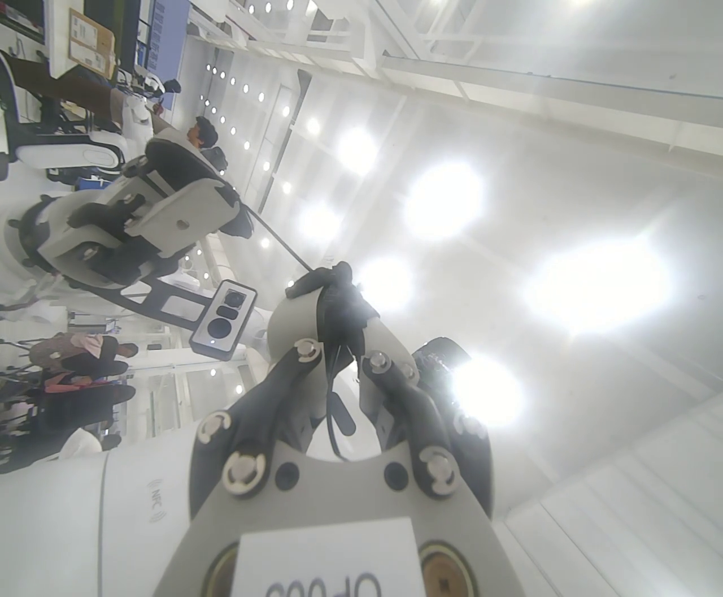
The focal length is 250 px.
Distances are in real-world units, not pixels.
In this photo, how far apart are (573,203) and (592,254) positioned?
0.687 meters

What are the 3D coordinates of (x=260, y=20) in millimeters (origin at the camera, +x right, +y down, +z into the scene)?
(-1778, -5638, 5147)

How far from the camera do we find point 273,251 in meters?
5.533

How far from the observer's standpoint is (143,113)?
1.626m

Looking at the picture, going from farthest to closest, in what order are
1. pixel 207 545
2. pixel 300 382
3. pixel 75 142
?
pixel 75 142, pixel 300 382, pixel 207 545

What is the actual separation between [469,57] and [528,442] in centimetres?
579.5

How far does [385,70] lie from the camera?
439.3 cm

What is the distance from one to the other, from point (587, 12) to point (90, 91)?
204.72 inches

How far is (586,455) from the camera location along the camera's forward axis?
10.816 feet

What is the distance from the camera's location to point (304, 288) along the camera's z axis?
127 millimetres

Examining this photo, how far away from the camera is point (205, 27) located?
531.2 centimetres

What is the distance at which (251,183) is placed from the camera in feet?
19.640

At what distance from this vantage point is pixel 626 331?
301.8 centimetres

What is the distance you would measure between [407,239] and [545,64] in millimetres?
2786

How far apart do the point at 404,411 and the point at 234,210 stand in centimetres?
11.9

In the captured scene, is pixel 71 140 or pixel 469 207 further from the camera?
pixel 469 207

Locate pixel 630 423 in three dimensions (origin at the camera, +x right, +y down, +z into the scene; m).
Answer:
(3.442, 1.546, 3.066)

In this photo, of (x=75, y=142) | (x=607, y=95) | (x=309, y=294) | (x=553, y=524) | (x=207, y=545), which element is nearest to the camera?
(x=207, y=545)

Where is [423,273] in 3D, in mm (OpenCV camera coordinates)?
(1255, -374, 4172)

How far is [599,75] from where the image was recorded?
2.963 meters

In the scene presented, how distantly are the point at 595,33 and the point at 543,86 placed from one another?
0.633 m

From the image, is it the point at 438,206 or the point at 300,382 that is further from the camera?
the point at 438,206
